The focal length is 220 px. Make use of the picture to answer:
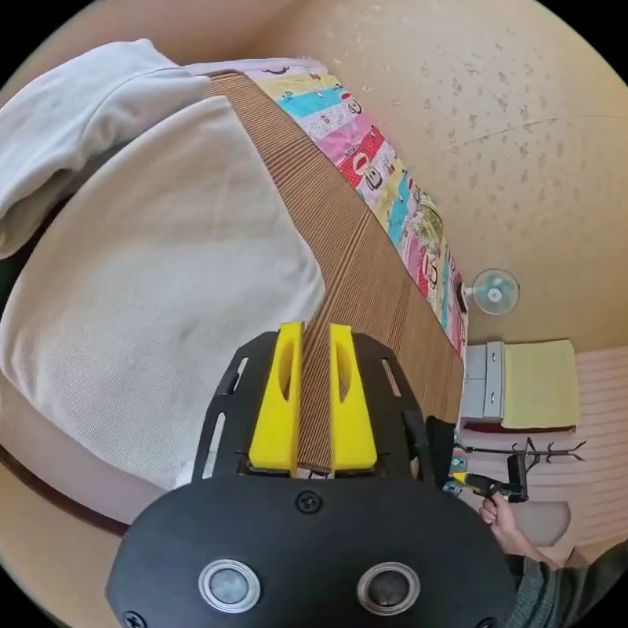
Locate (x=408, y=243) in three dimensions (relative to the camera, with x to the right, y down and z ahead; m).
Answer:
(0.457, -0.350, 0.997)

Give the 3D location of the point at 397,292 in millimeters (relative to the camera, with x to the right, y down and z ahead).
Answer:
(326, -85, 824)

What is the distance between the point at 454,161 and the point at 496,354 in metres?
2.034

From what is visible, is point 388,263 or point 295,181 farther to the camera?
point 388,263

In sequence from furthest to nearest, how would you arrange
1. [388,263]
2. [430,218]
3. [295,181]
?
[430,218] > [388,263] > [295,181]

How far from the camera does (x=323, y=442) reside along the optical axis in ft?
1.572

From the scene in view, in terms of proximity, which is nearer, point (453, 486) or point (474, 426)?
point (453, 486)

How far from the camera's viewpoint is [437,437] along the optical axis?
81.7 centimetres

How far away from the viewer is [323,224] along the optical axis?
1.953ft

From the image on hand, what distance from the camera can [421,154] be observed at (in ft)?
3.473

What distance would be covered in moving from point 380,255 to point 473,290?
119.9 cm

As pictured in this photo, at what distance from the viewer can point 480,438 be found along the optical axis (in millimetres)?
1917

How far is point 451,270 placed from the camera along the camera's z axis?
143.7cm

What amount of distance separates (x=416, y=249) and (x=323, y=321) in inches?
32.19

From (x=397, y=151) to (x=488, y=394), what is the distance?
92.28 inches

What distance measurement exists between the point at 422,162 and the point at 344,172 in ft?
2.628

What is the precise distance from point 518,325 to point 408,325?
1.962 m

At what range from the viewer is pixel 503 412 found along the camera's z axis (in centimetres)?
156.3

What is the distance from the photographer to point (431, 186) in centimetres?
120.1

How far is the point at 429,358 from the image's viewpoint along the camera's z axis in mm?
946

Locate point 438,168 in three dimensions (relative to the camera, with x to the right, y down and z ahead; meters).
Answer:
(0.761, -0.920, 1.074)

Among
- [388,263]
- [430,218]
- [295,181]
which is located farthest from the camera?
[430,218]

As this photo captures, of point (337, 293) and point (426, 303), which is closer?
point (337, 293)
